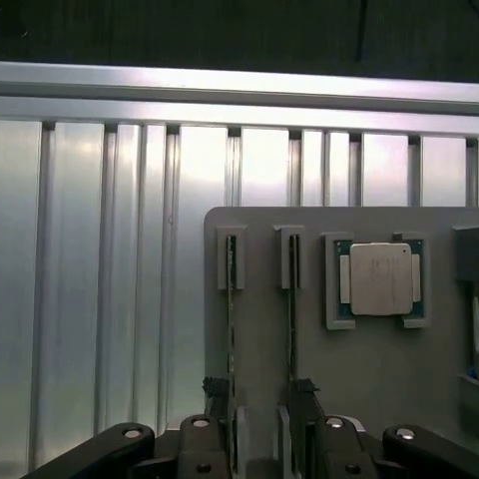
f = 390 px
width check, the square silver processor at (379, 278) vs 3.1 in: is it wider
No.
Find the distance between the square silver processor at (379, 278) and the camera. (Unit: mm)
233 mm.
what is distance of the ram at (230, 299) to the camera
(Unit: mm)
224 mm.
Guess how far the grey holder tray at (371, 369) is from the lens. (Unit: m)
0.245 m.
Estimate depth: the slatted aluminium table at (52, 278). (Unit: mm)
247 mm.
